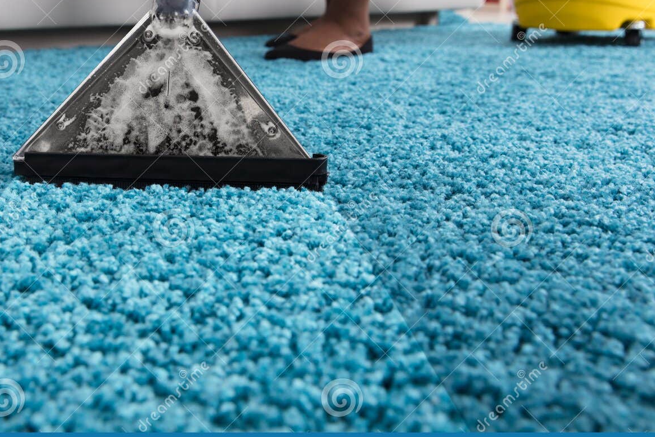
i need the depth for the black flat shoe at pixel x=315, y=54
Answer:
Approx. 1248 mm.
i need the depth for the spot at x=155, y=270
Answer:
Approx. 588 mm.
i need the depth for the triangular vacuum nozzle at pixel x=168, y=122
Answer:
Approx. 709 mm.
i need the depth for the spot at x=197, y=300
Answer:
Approx. 566 mm.
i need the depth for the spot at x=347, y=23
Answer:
Approx. 1292 mm.
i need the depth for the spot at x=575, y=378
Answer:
Approx. 520 mm.
